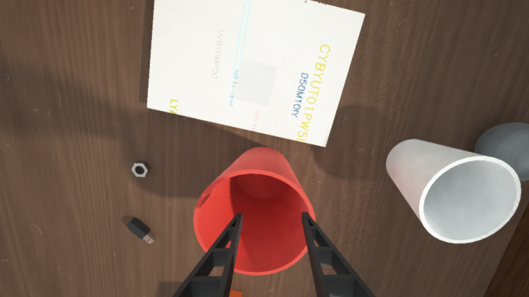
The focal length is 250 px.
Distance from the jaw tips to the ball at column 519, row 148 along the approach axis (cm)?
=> 5 centimetres.
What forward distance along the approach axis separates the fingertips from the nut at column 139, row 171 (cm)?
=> 11 centimetres.
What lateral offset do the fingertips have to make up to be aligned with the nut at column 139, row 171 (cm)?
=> Left 15 centimetres.
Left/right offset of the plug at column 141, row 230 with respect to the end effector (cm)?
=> Left 16 centimetres.
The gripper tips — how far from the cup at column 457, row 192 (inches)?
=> 7 inches.
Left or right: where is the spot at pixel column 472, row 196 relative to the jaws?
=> Right.
